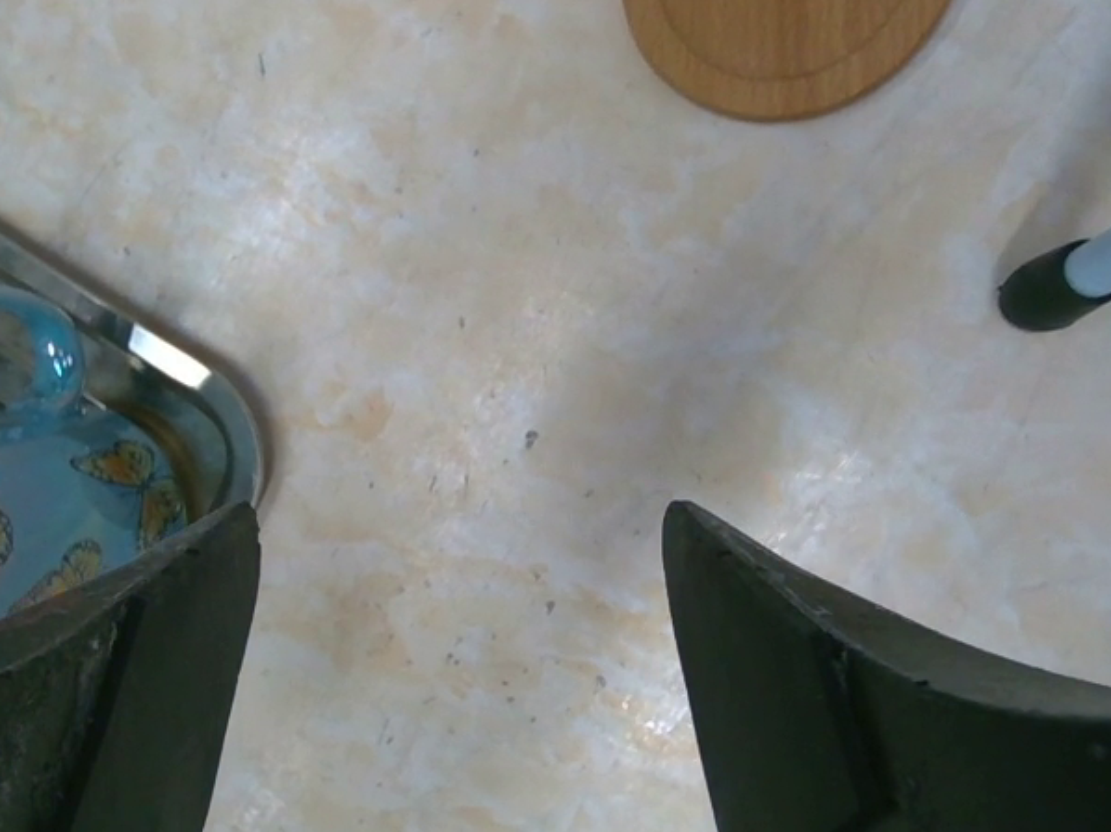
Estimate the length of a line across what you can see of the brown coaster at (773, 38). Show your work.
Real size ≈ 7.7 cm
Opposite edges: (636, 39), (924, 39)
Apparent size = 924 - 636 = 288 px
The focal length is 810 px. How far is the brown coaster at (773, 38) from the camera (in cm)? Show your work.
Depth = focal length · real size / apparent size = 810 · 7.7 / 288 = 21.7 cm
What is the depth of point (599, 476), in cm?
25.8
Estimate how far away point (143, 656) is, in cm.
9.4
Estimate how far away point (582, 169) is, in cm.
24.9
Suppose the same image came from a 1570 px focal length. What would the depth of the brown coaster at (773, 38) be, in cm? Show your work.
Depth = focal length · real size / apparent size = 1570 · 7.7 / 288 = 42.0 cm
